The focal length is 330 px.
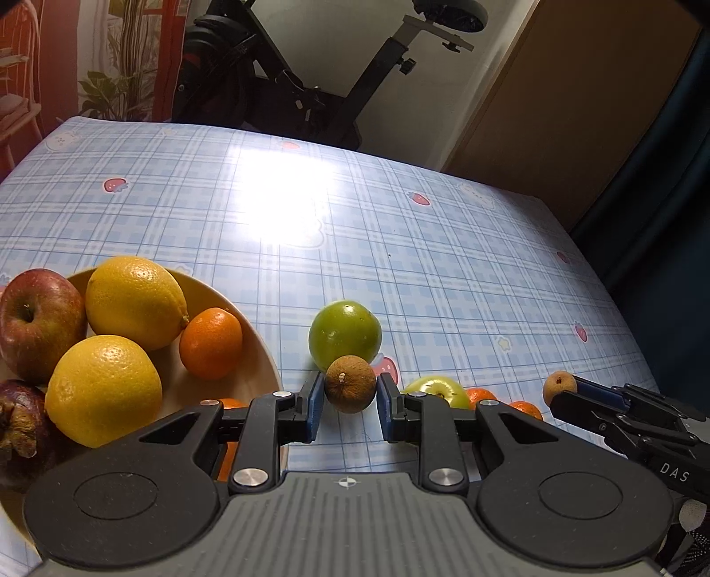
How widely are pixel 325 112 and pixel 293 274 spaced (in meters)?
0.81

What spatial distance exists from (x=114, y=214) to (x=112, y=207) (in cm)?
1.1

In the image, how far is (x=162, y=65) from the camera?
672mm

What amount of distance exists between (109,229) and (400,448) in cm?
28.3

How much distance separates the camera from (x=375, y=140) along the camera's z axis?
1.20 meters

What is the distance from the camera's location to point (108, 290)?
0.14 metres

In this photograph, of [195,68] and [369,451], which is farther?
[195,68]

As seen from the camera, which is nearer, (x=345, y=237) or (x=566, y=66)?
(x=345, y=237)

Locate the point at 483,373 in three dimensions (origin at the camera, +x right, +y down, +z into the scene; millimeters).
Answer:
(112, 61, 257)

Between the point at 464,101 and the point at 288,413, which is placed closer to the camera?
the point at 288,413

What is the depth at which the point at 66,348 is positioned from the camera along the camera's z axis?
0.396ft

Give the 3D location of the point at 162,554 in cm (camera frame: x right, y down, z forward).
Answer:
(-3.0, 4.1, 3.5)

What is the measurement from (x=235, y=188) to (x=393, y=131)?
1056mm

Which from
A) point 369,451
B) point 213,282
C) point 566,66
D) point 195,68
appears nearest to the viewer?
point 369,451

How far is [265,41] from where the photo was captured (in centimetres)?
74.5

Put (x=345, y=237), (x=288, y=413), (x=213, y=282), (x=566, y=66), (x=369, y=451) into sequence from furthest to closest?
(x=566, y=66) → (x=345, y=237) → (x=213, y=282) → (x=369, y=451) → (x=288, y=413)

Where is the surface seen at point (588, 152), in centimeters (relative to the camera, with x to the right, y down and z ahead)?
(47.1, -29.2, 47.9)

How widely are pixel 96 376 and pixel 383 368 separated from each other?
0.18 metres

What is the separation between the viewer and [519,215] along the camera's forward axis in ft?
1.59

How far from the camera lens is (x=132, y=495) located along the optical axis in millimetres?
46

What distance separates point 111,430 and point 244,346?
92 mm

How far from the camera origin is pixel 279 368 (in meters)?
0.21

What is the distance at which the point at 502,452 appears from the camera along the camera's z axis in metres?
0.07
